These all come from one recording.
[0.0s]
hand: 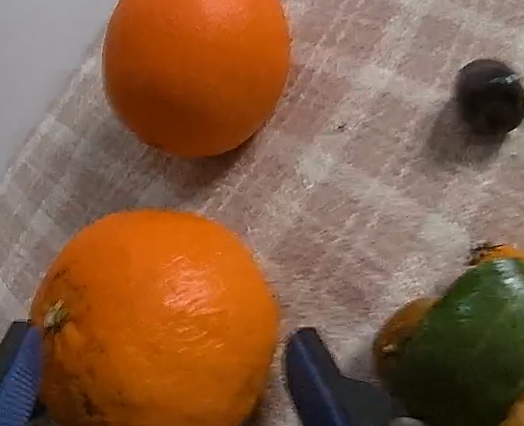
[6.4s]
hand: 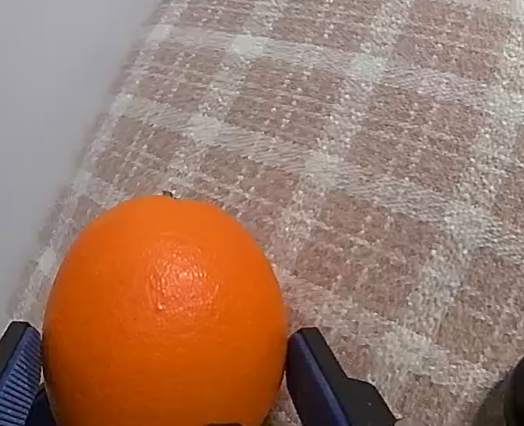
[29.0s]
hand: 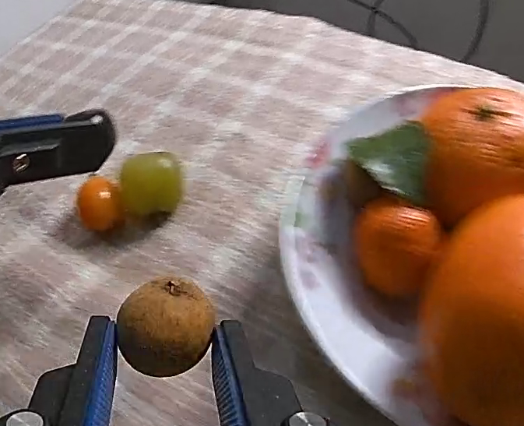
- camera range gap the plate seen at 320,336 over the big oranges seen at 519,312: 42 millimetres
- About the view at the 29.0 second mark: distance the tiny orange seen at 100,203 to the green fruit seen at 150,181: 28 millimetres
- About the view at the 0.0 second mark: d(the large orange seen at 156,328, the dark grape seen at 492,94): 111 millimetres
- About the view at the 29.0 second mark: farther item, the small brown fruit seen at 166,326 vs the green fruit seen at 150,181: The green fruit
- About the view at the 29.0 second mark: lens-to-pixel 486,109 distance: 172 millimetres
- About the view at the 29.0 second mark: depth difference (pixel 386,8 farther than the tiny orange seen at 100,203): 335 millimetres
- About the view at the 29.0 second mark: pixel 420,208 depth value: 170 millimetres
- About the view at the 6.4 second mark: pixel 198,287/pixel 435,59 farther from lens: Pixel 435,59
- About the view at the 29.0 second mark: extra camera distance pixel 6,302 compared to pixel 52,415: 125 millimetres
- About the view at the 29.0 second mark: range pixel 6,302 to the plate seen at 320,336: 148 millimetres
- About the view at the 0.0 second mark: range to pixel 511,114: 125 millimetres
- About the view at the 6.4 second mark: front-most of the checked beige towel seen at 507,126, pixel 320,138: The checked beige towel seen at 507,126
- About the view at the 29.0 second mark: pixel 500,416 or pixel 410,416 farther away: Pixel 410,416
